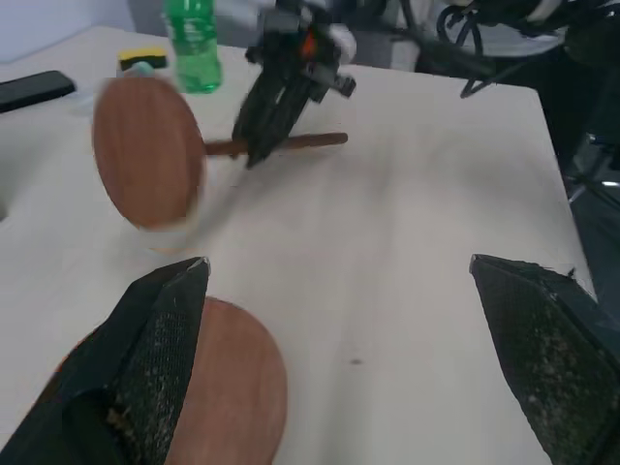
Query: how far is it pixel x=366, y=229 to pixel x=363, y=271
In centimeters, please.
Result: 4.9cm.
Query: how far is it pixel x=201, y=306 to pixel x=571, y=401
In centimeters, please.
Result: 8.0cm.
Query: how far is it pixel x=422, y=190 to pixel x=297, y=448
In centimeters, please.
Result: 25.8cm.
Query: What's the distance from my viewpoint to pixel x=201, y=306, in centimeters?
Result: 9.8cm.
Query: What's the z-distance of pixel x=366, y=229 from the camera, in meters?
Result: 0.332m.
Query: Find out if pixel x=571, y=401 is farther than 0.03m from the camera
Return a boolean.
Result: True
